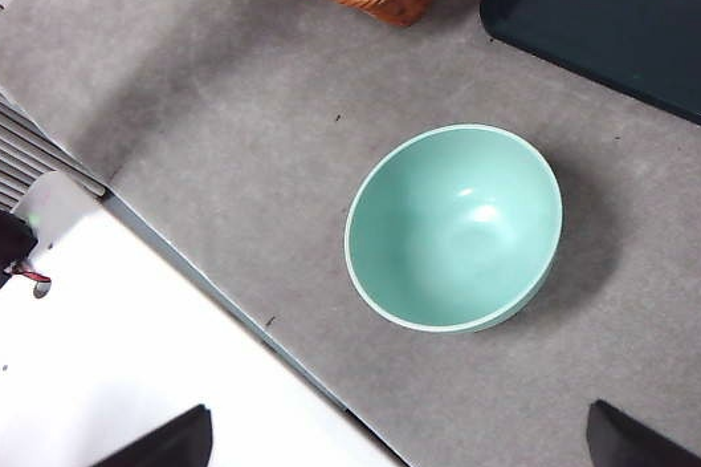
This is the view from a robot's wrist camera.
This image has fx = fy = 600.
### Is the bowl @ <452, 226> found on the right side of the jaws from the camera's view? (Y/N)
Y.

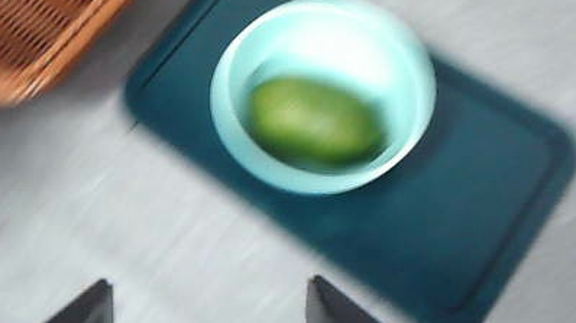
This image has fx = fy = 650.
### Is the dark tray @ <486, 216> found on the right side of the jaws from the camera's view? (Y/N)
Y.

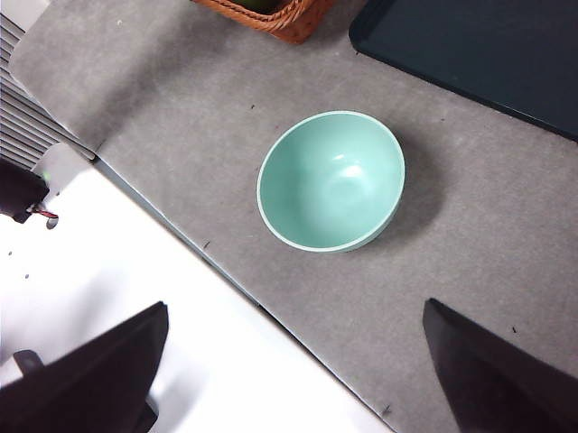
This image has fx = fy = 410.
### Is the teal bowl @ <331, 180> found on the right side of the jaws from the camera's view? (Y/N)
Y.

